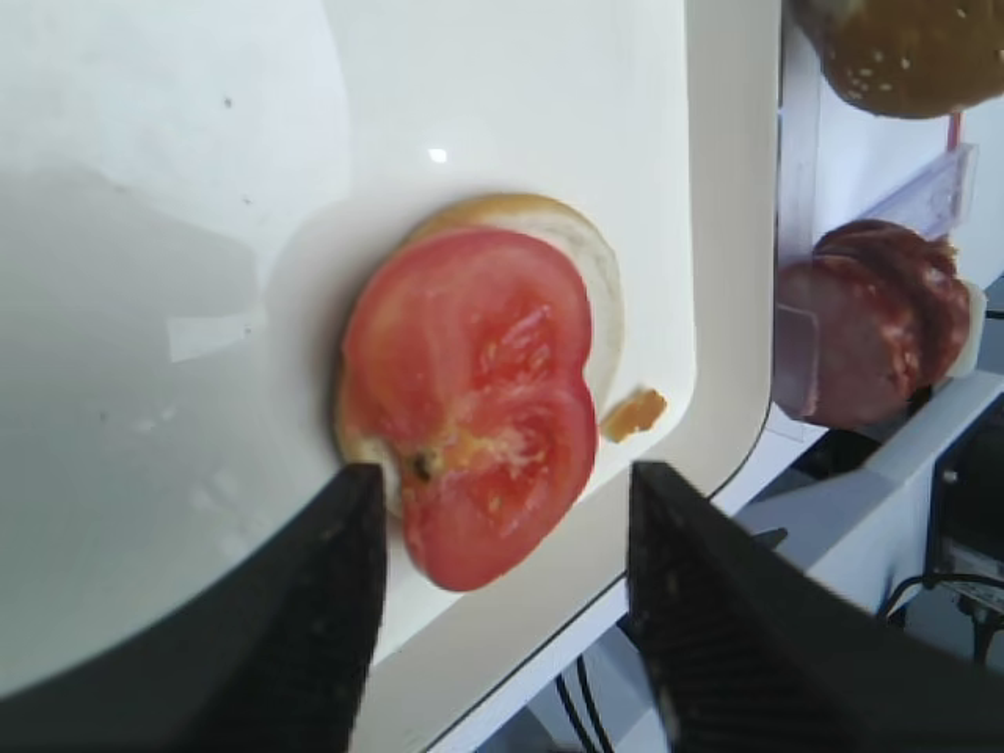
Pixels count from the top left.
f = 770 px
Query: Check whether the width of the tomato slice is under 40 millimeters.
Result: no
Query: In terms of distance to the camera, which is greater: the small orange crumb or the tomato slice?
Result: the small orange crumb
